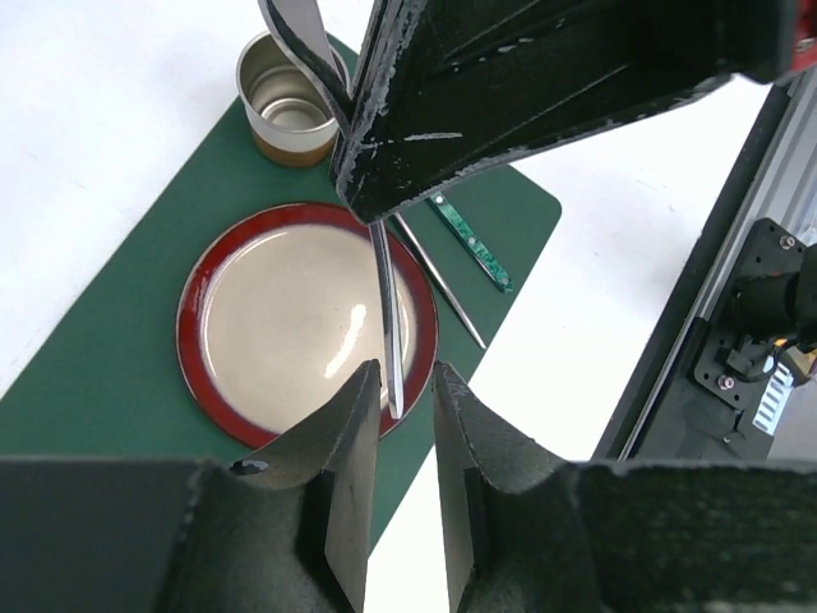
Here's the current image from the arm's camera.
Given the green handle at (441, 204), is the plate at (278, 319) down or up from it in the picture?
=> Down.
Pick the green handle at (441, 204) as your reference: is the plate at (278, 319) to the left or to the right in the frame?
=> Left.
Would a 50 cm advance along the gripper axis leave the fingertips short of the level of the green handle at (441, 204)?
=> No.
